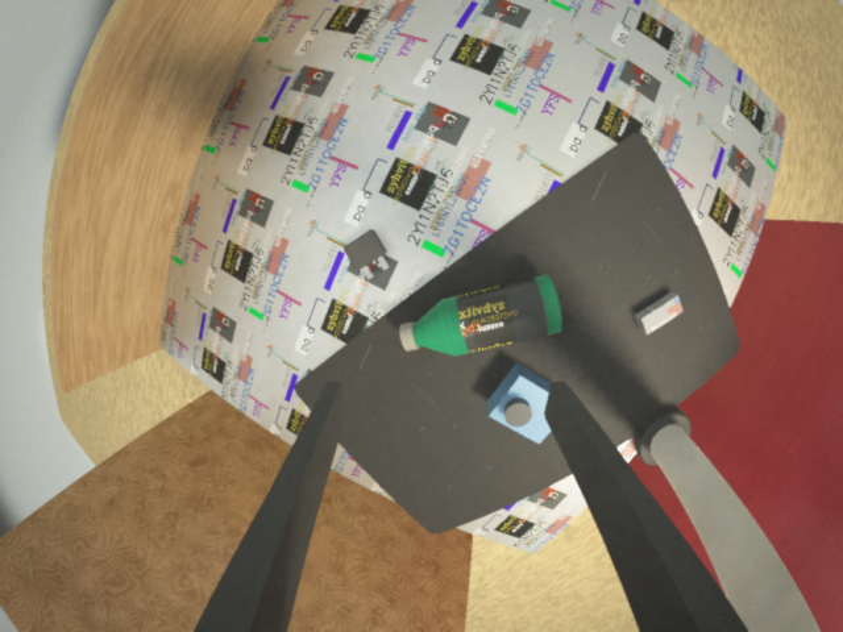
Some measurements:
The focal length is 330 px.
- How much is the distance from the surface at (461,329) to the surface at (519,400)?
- roughly 10.6 centimeters
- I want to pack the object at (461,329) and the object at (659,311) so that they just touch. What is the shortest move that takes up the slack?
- roughly 10.7 centimeters
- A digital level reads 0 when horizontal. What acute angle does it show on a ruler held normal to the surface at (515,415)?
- roughly 90 deg
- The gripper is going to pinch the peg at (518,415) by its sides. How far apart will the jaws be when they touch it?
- roughly 3.0 centimeters
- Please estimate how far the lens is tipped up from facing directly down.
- roughly 17 deg
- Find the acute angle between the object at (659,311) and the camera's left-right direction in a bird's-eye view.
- roughly 31 deg
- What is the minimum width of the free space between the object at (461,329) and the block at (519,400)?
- roughly 3.7 centimeters
